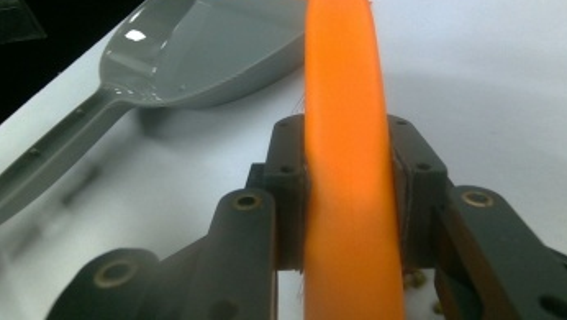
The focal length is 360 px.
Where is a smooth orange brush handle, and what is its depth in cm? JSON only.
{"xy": [353, 291], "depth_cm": 6.9}
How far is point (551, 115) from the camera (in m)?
0.146
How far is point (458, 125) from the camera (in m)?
0.159
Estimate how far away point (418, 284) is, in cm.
12.3
